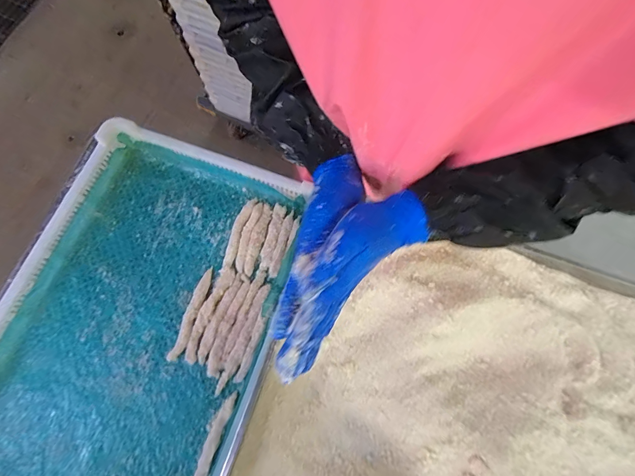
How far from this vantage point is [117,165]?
56.1cm

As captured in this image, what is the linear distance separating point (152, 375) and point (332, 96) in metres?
0.470

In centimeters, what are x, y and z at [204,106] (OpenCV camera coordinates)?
(-51.0, -59.3, 145.2)

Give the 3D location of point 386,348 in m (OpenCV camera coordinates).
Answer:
(0.107, 0.171, 0.499)

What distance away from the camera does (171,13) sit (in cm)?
103.6

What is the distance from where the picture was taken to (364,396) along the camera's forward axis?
49.3cm

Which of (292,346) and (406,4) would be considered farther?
(292,346)

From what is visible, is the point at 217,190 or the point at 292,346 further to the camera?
the point at 217,190

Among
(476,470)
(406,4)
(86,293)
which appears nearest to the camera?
(406,4)

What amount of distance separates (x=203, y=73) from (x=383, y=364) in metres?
1.226

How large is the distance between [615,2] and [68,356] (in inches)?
26.85

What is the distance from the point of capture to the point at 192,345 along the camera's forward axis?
1.603 feet

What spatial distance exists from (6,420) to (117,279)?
0.791 feet

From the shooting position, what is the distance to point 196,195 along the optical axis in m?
0.560

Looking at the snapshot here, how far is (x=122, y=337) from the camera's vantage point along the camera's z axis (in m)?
0.494

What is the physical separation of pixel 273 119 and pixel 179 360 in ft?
1.264

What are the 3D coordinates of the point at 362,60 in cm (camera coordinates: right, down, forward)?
(3.0, -12.0, 21.8)

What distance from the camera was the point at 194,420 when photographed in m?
0.472

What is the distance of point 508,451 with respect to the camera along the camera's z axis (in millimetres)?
445

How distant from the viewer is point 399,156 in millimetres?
283

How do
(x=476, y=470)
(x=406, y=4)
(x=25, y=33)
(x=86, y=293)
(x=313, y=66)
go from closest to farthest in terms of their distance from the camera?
(x=406, y=4), (x=313, y=66), (x=476, y=470), (x=86, y=293), (x=25, y=33)

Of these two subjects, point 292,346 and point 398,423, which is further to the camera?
point 398,423

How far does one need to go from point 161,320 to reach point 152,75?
1.666 m
